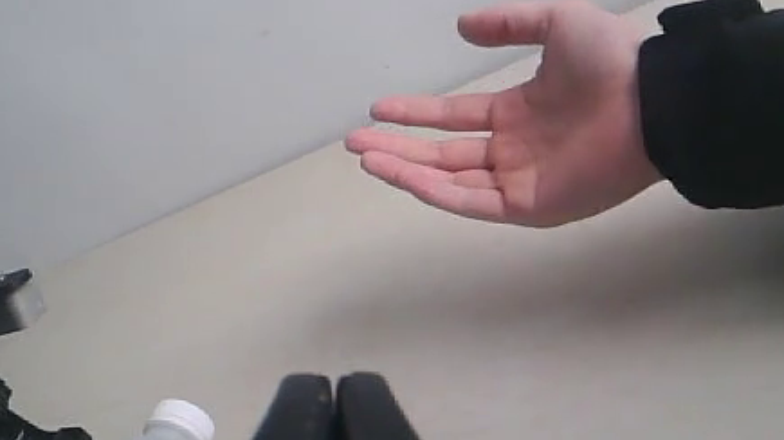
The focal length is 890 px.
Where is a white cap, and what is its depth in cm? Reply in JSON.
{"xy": [181, 415], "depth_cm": 53.7}
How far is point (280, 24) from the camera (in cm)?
77.2
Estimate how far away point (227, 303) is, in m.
0.716
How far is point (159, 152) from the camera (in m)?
0.910
